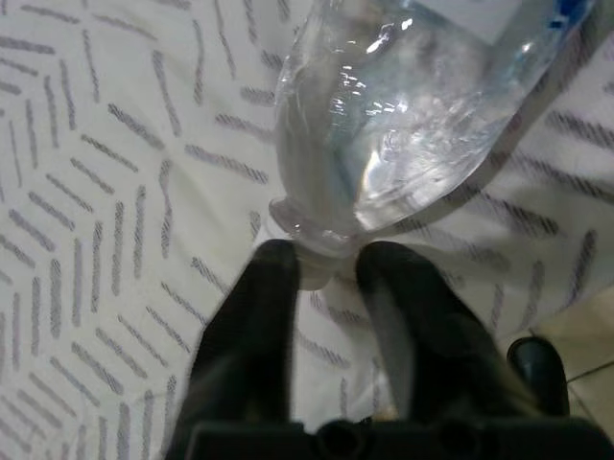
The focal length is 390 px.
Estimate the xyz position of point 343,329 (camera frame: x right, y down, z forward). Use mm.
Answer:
(13, 35, 130)

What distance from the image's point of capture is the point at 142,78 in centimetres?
14.8

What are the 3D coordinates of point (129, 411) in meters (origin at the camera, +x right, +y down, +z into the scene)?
(-0.075, 0.079, 0.164)

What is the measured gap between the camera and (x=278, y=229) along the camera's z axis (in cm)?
13.3

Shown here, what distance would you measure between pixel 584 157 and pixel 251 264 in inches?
3.83

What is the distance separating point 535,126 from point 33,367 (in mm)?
224

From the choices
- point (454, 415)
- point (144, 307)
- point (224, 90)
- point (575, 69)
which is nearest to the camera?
point (454, 415)

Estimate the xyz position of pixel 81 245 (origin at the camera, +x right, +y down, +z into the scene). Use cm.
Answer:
(-9.6, 0.8, 16.4)

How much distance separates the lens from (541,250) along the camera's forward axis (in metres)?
0.114

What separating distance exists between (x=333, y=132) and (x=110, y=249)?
103 mm

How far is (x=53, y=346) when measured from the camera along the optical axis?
0.568 feet

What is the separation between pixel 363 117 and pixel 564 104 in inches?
2.18

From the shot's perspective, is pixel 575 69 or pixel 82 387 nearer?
pixel 575 69

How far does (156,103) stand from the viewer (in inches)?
5.74

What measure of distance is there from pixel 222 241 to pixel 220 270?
1.1 centimetres

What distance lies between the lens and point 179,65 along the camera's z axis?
141 mm

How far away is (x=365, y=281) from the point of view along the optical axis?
0.387 ft

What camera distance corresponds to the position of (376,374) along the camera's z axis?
0.133 metres

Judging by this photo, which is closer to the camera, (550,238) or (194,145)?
(550,238)

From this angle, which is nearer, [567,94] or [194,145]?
[567,94]

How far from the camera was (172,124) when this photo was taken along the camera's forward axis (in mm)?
144

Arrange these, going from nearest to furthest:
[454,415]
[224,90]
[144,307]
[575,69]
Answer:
[454,415], [575,69], [224,90], [144,307]
